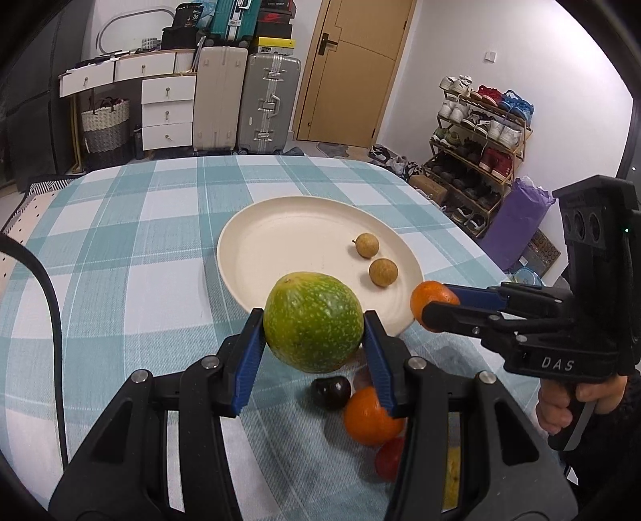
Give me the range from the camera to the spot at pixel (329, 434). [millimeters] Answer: 148 mm.
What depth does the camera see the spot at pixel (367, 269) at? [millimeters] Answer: 293 mm or so.
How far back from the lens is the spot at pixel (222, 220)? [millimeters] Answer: 312 mm.
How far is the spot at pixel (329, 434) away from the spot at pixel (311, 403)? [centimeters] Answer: roughly 3.0 cm
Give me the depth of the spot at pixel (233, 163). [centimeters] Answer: That's 45.4 cm.
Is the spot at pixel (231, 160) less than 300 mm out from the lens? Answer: no
